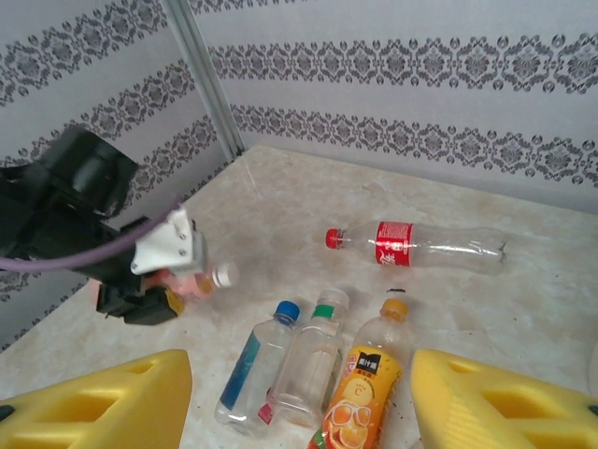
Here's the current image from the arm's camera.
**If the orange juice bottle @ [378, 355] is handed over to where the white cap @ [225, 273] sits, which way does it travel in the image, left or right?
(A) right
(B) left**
B

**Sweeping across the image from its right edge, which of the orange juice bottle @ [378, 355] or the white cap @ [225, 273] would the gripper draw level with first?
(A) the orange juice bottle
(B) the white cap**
A

